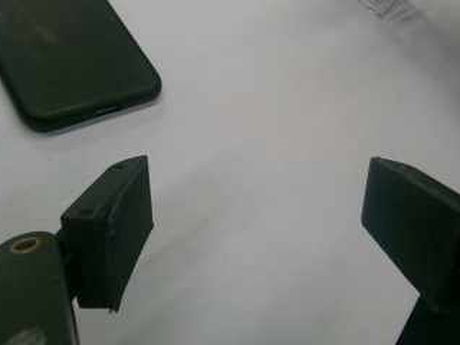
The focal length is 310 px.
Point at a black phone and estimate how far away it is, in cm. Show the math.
Pixel: (72, 63)
Edges: (2, 77), (120, 18)
Size in the image = √((120 − 2)² + (77 − 18)²) = 132 px
Actual size ≈ 7.9 cm
Distance = focal length × actual size / size in the image = 310 × 7.9 / 132 = 18.6 cm
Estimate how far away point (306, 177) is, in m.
0.201
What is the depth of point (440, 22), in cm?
38.2
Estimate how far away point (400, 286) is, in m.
0.185
